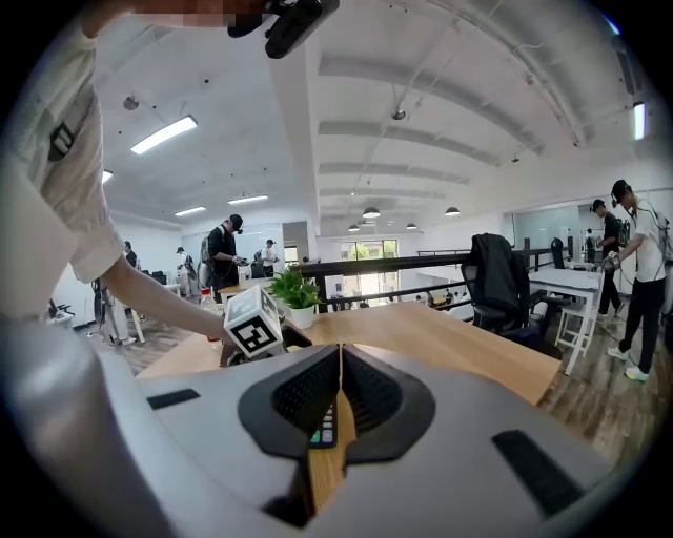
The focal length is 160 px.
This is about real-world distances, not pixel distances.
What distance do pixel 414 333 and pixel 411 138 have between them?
433.9cm

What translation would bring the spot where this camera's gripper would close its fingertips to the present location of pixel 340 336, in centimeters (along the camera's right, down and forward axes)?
(1.1, 21.7, 48.4)

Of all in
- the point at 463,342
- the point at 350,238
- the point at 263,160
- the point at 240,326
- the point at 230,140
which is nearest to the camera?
the point at 240,326

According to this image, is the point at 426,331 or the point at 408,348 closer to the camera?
the point at 408,348

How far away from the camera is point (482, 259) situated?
3.165 ft

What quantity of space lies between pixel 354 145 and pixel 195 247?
690.8 cm

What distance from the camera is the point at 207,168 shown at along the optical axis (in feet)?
10.804

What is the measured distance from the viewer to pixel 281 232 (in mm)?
5687

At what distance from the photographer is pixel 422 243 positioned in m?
7.750

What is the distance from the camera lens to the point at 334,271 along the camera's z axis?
3.194 ft

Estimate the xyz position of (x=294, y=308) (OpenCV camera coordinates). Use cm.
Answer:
(-19.8, 18.4, 68.8)

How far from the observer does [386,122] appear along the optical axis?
8.408 ft

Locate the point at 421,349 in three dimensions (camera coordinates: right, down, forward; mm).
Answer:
(260, 260, 441)

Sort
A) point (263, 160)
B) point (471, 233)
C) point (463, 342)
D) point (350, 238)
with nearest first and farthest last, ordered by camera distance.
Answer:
1. point (463, 342)
2. point (263, 160)
3. point (471, 233)
4. point (350, 238)

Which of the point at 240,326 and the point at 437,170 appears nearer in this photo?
the point at 240,326

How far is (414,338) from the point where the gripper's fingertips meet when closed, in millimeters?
528

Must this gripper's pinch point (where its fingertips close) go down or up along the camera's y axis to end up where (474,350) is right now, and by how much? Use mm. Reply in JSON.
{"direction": "down", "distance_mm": 201}

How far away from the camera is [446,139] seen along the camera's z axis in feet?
9.486

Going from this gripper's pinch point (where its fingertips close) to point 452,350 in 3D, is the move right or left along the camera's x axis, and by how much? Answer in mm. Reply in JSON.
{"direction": "right", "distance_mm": 357}

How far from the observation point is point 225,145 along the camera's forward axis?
266.4 centimetres

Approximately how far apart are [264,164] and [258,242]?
286.9 cm

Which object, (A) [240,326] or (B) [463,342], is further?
(B) [463,342]

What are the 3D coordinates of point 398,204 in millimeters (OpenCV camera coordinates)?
(2678, -2879, 6739)

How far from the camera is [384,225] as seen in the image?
24.574 ft

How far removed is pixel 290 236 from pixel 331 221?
2.515 metres

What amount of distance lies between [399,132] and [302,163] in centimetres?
289.8

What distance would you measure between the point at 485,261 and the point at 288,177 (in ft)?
18.192
